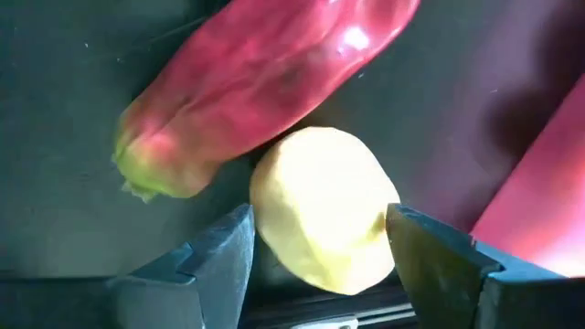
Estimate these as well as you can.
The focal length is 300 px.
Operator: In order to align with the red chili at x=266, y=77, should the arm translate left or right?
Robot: left
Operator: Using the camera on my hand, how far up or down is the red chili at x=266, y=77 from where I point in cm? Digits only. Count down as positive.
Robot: -5.0
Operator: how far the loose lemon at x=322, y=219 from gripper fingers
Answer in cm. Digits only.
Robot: 0.4
